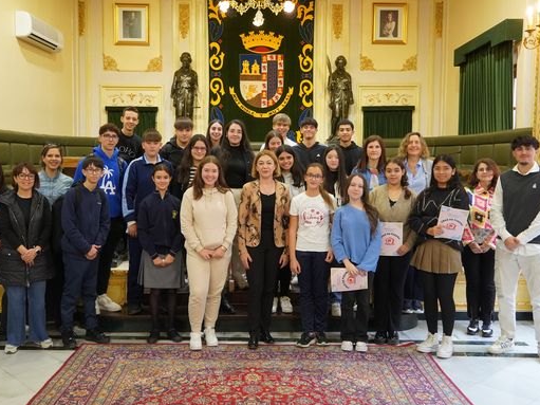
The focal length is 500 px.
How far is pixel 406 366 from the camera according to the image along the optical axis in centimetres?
350

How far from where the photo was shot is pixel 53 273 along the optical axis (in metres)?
3.76

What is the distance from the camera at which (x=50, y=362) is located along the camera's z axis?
3.49 meters

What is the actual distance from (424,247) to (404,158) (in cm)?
80

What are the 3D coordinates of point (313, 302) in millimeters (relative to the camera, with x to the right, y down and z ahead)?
(326, 757, 3801)

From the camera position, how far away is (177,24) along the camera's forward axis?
879 centimetres

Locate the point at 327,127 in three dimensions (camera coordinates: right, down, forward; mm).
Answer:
(1033, -1363, 9145)

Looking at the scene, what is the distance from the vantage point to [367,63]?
29.7 ft

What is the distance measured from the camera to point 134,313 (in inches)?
165

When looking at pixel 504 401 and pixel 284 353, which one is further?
pixel 284 353

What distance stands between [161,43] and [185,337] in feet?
20.7

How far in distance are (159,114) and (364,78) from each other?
375cm

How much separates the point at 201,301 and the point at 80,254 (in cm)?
97

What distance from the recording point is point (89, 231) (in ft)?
12.2

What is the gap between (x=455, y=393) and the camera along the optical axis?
310cm

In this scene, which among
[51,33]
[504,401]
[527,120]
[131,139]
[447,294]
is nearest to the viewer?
[504,401]

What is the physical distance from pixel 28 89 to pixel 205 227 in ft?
15.2

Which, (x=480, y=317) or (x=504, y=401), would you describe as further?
(x=480, y=317)

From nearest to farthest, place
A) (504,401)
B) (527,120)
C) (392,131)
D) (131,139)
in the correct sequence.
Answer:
1. (504,401)
2. (131,139)
3. (527,120)
4. (392,131)

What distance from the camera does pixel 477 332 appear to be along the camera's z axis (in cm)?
421

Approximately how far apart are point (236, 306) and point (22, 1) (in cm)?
521

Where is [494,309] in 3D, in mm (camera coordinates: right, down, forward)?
(1998, 953, 4544)

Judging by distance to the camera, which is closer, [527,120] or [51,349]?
[51,349]
